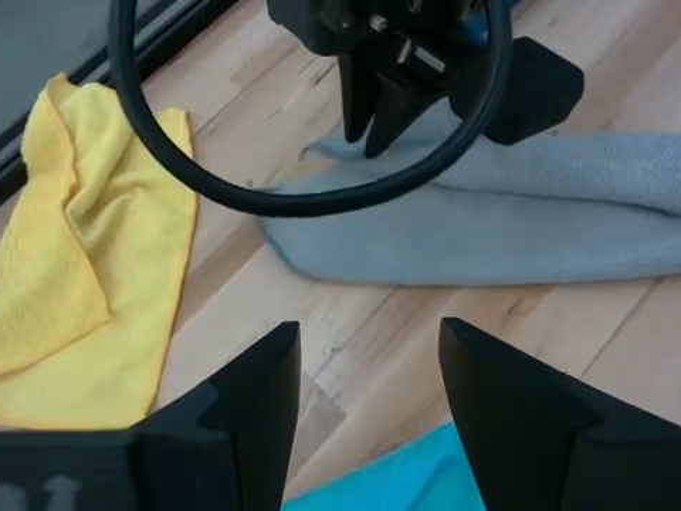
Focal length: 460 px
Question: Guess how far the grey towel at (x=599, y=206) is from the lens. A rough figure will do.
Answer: Estimated at 31 centimeters.

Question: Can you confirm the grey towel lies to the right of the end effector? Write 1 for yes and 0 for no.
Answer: 1

